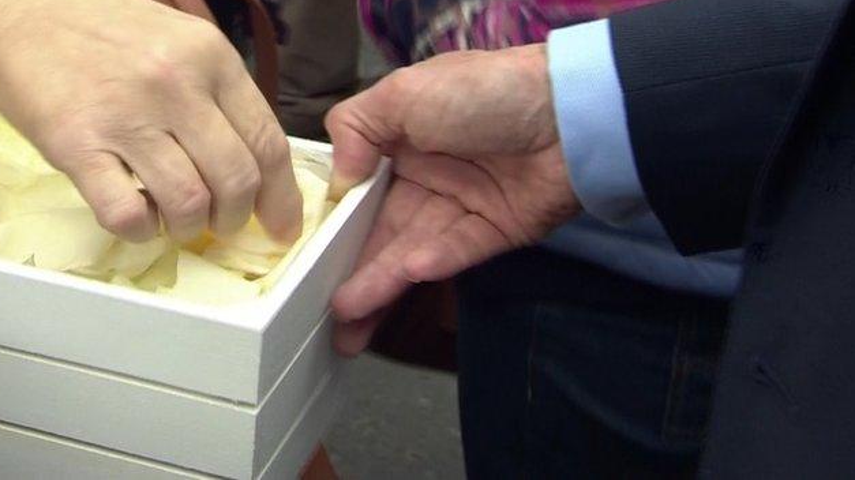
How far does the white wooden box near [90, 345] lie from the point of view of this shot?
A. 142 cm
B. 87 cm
B
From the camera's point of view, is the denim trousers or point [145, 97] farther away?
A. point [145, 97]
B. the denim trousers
B
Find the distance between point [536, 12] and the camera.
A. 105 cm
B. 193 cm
A
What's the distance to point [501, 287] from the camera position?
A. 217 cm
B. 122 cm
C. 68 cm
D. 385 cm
B
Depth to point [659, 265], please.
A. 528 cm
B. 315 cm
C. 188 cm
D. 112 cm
D
